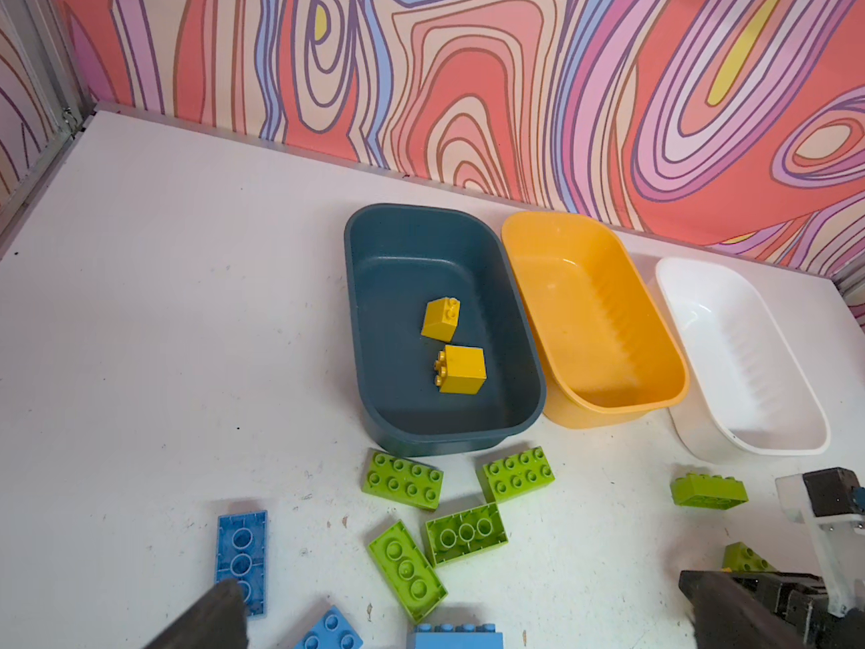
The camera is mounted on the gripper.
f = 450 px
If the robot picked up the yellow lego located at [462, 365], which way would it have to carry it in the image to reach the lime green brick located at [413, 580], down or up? down
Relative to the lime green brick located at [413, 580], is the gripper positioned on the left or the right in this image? right
